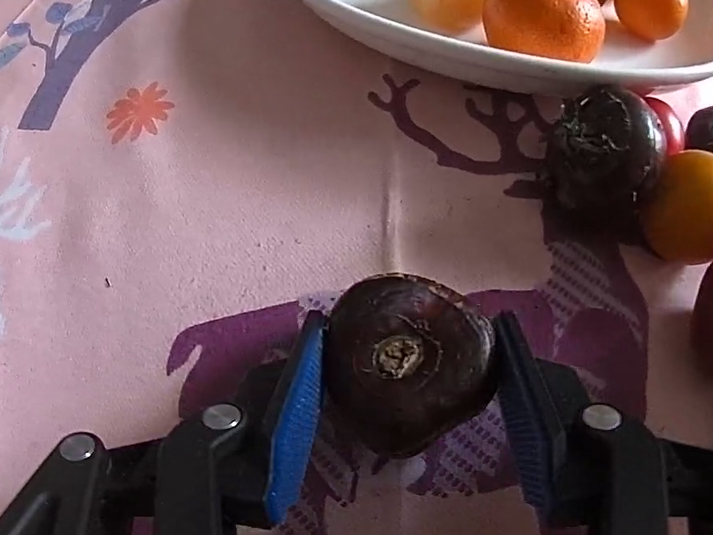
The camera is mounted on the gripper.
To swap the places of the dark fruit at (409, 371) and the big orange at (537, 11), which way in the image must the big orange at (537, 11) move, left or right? left
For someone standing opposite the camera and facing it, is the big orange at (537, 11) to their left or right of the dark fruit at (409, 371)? left
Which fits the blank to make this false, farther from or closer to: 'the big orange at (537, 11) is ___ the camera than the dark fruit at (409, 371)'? closer to
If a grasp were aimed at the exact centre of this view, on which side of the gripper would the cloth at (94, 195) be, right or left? left
